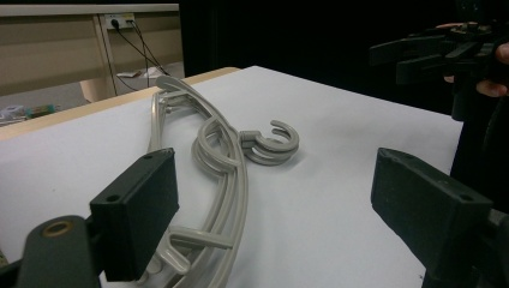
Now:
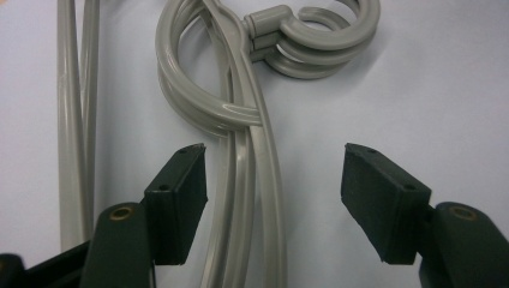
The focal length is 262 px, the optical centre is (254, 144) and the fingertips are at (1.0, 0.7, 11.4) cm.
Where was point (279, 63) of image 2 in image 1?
[253, 156]
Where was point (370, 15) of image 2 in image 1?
[296, 141]
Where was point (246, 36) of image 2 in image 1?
[240, 138]
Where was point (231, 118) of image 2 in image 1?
[228, 162]
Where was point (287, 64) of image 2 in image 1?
[257, 157]
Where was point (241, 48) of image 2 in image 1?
[237, 141]
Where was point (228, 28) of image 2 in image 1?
[232, 134]
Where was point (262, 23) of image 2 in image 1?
[247, 135]
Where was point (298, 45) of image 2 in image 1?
[262, 147]
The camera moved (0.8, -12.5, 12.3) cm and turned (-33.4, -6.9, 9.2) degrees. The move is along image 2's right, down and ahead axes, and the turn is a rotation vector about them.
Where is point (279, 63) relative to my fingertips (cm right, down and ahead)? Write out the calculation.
Same point in image 1: (253, 156)
Lens distortion: small
Without the rotation = (253, 156) rotated by (33.4, 6.9, -9.2) degrees = (276, -15)
Disparity in y = -15 − 63 = -78 px
Pixels from centre = -15 − 144 = -159 px
Depth = (focal length × move down − pixels from centre × move ahead) / disparity = (262 × (-12.5) − (-159) × 12.3) / (-78) = (-3275 − (-1955.7)) / (-78) = -1319.3 / (-78) = 16.9 cm
Right of the camera = (x − centre x) × depth / focal length = (279 − 254) × 16.9 / 262 = 1.6 cm
Down from the camera = (y − centre y) × depth / focal length = (63 − 144) × 16.9 / 262 = -5.2 cm
Offset = (right, down, depth) − fingertips = (1.6, -5.2, 16.9) − (1.0, 0.7, 11.4) = (0.6, -5.9, 5.5) cm
Between the fingers? no
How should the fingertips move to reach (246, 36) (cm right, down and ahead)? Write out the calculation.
Same point in image 1: (240, 138)
Lens distortion: small
Without the rotation = (240, 138) rotated by (33.4, 6.9, -9.2) degrees = (257, -37)
Disparity in y = -37 − 36 = -73 px
Pixels from centre = -37 − 144 = -181 px
Depth = (focal length × move down − pixels from centre × move ahead) / disparity = (262 × (-12.5) − (-181) × 12.3) / (-73) = (-3275 − (-2226.3)) / (-73) = -1048.7 / (-73) = 14.4 cm
Right of the camera = (x − centre x) × depth / focal length = (246 − 254) × 14.4 / 262 = -0.4 cm
Down from the camera = (y − centre y) × depth / focal length = (36 − 144) × 14.4 / 262 = -5.9 cm
Offset = (right, down, depth) − fingertips = (-0.4, -5.9, 14.4) − (1.0, 0.7, 11.4) = (-1.4, -6.6, 3.0) cm
Between the fingers? no
